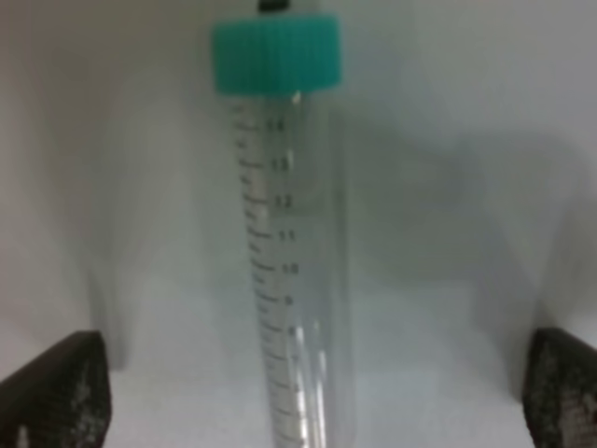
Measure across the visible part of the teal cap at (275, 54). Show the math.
Actual size ≈ 2.1 cm
Edge pixels: (211, 54), (340, 54)
Size in pixels = 340 − 211 = 129 px
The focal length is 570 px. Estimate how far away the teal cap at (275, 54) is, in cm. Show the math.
Distance from the camera = focal length × actual size / size in pixels = 570 × 2.1 / 129 = 9.3 cm
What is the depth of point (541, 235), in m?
0.11
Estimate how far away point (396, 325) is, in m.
0.12
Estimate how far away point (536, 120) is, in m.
0.10
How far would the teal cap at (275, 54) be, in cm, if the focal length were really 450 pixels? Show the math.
Distance from the camera = focal length × actual size / size in pixels = 450 × 2.1 / 129 = 7.3 cm
